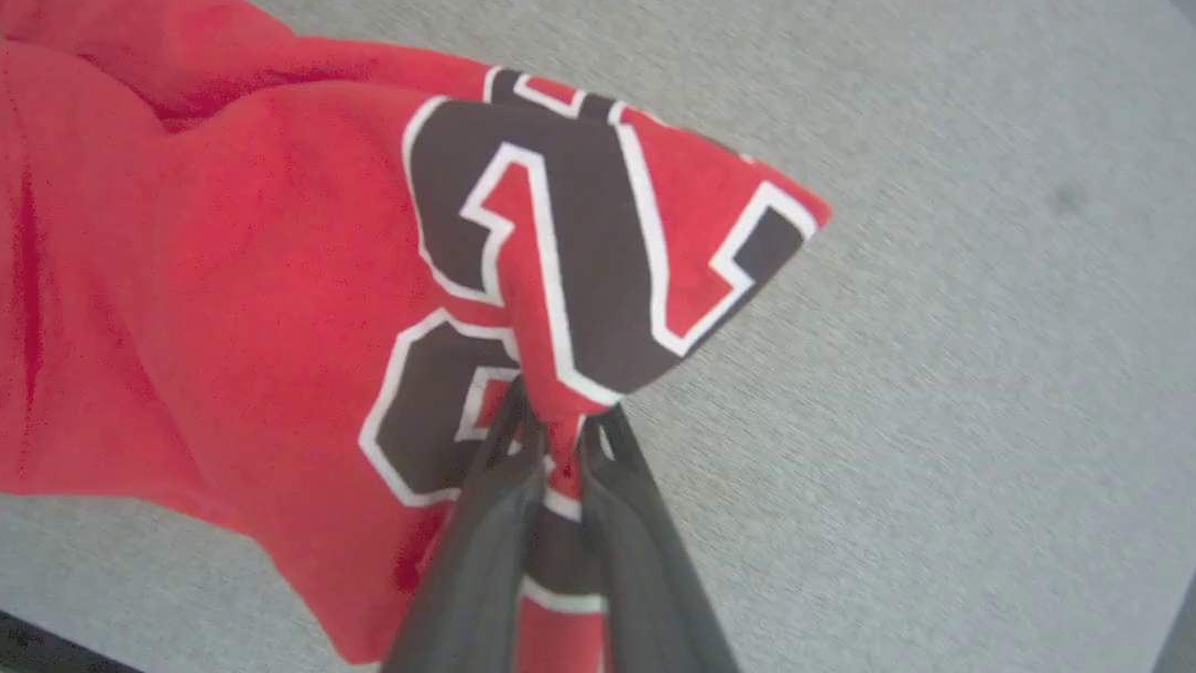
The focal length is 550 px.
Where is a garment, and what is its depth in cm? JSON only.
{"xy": [275, 272], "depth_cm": 12.2}
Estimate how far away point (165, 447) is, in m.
0.153
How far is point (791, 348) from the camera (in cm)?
20.0
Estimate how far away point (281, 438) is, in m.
0.120
